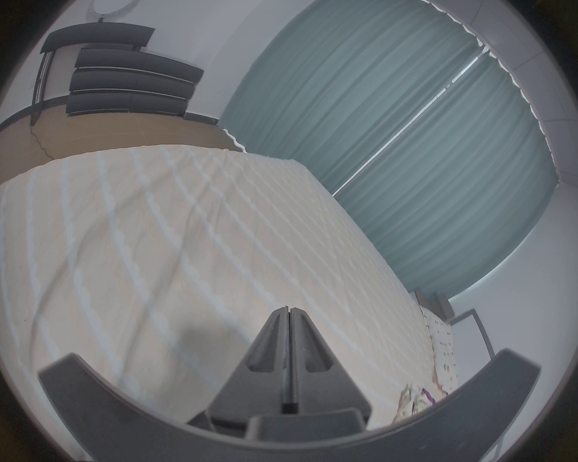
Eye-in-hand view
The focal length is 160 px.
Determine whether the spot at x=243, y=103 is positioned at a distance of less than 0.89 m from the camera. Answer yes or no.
No
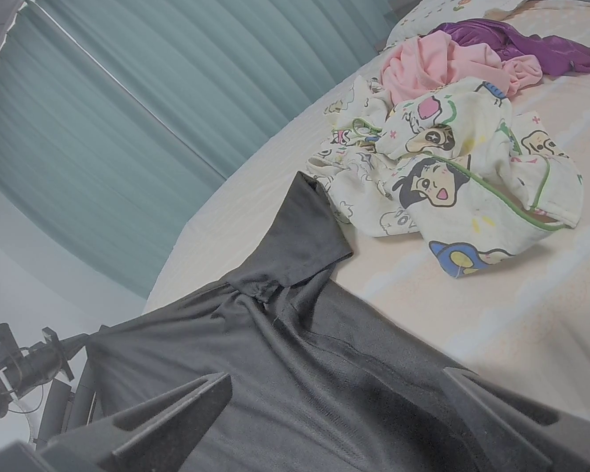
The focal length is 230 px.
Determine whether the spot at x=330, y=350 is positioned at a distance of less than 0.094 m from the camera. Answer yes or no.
No
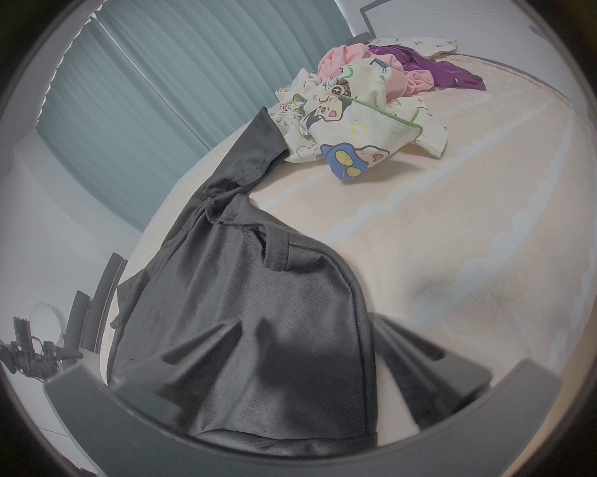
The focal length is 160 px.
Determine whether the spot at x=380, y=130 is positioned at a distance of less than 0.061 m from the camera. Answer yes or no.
No
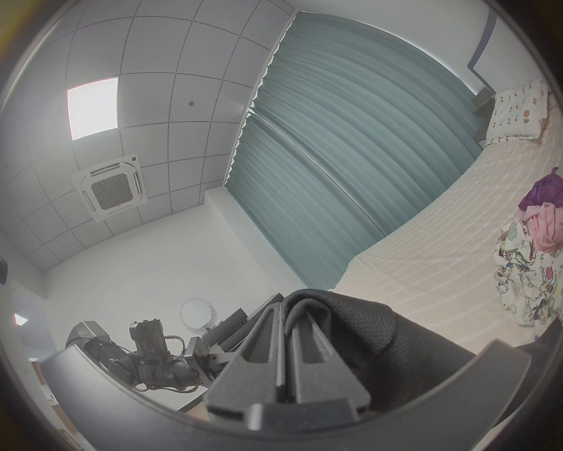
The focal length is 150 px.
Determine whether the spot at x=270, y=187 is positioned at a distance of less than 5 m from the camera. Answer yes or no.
Yes
